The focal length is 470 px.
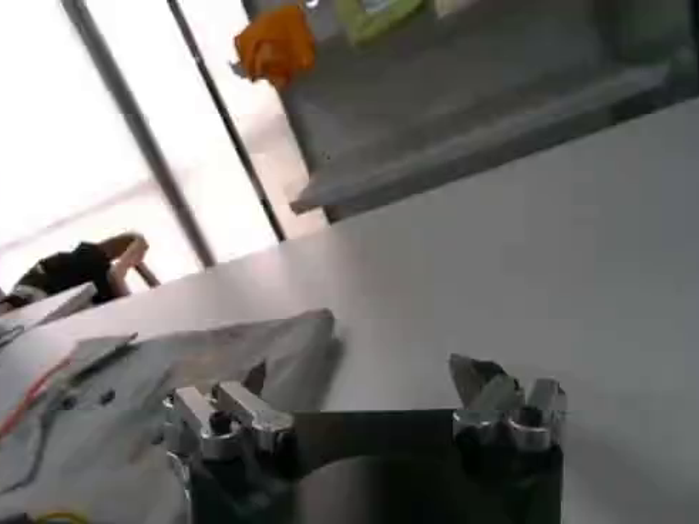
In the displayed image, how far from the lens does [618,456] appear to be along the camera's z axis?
187 millimetres

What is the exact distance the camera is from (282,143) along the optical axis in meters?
1.773

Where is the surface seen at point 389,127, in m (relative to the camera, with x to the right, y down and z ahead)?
(0.125, -0.420, 1.483)

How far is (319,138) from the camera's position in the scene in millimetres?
1532

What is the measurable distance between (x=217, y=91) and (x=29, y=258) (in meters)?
1.797

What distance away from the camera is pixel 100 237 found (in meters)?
2.157

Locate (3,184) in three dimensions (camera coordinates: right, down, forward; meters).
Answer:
(-1.572, -0.353, 2.123)

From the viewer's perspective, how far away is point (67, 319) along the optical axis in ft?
2.611

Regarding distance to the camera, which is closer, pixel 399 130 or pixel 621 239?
pixel 621 239

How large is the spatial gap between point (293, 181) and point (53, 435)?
148.8 centimetres

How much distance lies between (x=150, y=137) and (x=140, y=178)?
0.199 metres

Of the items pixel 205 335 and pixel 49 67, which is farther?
pixel 49 67

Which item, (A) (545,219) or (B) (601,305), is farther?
(A) (545,219)

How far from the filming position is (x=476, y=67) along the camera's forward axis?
1375mm

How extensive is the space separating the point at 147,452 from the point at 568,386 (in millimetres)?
274

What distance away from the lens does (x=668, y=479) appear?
0.172 meters

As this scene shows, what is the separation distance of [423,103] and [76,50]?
1.371 m

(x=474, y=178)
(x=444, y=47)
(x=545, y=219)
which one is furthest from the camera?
(x=444, y=47)

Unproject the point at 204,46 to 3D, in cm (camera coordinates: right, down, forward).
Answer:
(-51.6, -76.5, 167.9)

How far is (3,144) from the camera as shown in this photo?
6.687ft

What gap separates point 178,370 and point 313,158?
4.019 ft

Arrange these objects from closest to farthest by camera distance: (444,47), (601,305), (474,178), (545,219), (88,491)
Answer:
1. (601,305)
2. (88,491)
3. (545,219)
4. (474,178)
5. (444,47)

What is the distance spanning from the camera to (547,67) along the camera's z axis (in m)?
1.345
